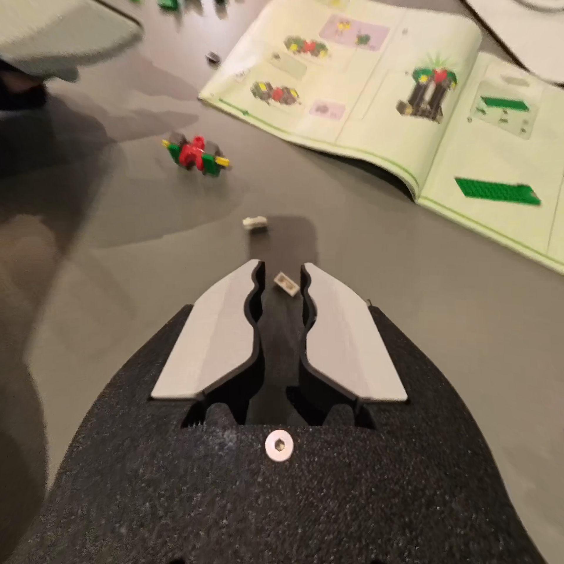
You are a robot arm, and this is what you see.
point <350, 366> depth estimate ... 71 millimeters
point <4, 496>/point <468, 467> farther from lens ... Point <4, 496>
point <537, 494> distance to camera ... 141 millimeters
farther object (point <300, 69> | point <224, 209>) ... Point <300, 69>
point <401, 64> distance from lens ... 196 millimeters
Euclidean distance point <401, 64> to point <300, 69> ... 83 millimeters
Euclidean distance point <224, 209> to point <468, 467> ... 173 millimeters
